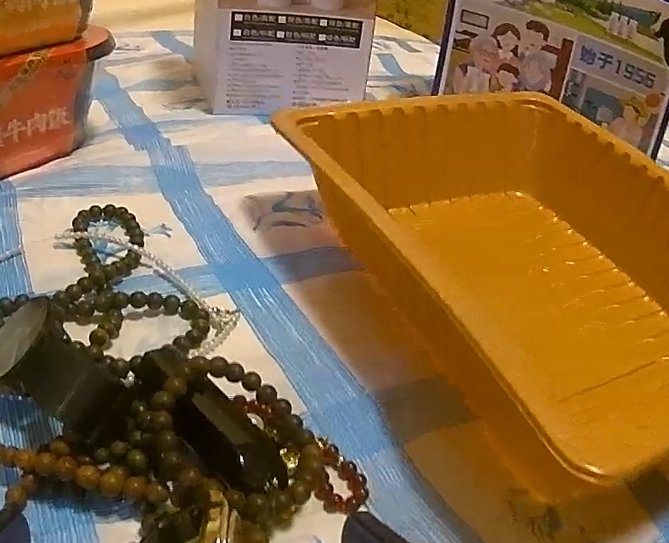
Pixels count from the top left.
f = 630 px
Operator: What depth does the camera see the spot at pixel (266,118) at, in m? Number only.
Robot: 0.519
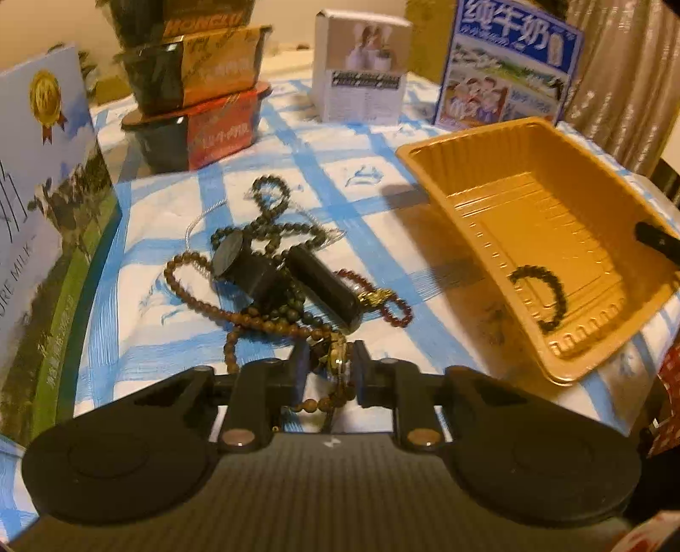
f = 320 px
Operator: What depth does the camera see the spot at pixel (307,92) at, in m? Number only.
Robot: 0.598
